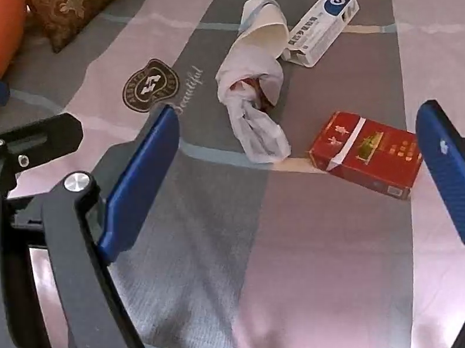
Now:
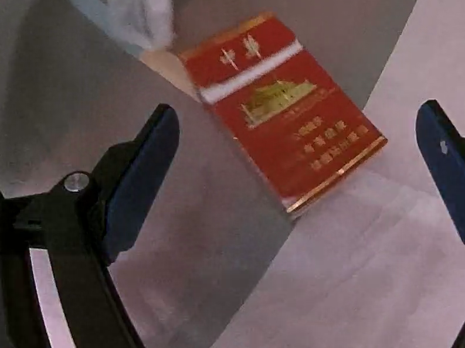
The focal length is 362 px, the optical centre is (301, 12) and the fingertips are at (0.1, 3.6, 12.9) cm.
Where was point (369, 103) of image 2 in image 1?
[409, 131]
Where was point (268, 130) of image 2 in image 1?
[376, 160]
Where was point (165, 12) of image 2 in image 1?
[281, 135]
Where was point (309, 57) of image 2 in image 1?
[371, 121]
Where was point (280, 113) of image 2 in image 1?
[376, 150]
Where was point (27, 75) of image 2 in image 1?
[202, 212]
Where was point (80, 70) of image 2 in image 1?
[240, 192]
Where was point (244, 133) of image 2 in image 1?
[365, 167]
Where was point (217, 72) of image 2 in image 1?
[333, 150]
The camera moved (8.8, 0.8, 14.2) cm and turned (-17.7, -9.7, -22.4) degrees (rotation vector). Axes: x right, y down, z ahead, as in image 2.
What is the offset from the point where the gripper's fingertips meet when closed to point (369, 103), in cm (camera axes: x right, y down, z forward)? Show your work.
In image 1: (409, 131)
Lens distortion: noticeable, but triangulation still works here
Without the rotation = (409, 131) rotated by (17.7, 9.7, 22.4) degrees = (436, 64)
Disparity in x = 436 - 369 = 67 px
Pixels from centre = 436 - 301 = 135 px
Depth = (focal length * move right - pixels from centre * move ahead) / disparity = (362 * 8.8 - 135 * 14.2) / 67 = (3185.6 - 1917) / 67 = 1268.6 / 67 = 18.9 cm
Right of the camera ~ 3.7 cm
Down from the camera ~ 4.9 cm
Offset = (right, down, depth) - fingertips = (3.7, 4.9, 18.9) - (0.1, 3.6, 12.9) = (3.6, 1.3, 6.0) cm
Between the fingers? no
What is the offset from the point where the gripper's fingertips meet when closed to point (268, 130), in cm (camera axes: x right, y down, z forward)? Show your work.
In image 1: (376, 160)
Lens distortion: noticeable, but triangulation still works here
Without the rotation = (376, 160) rotated by (17.7, 9.7, 22.4) degrees = (393, 74)
Disparity in x = 393 - 268 = 125 px
Pixels from centre = 393 - 301 = 92 px
Depth = (focal length * move right - pixels from centre * move ahead) / disparity = (362 * 8.8 - 92 * 14.2) / 125 = (3185.6 - 1306.4) / 125 = 1879.2 / 125 = 15.0 cm
Right of the camera ~ -1.4 cm
Down from the camera ~ 5.1 cm
Offset = (right, down, depth) - fingertips = (-1.4, 5.1, 15.0) - (0.1, 3.6, 12.9) = (-1.5, 1.5, 2.1) cm
Between the fingers? no
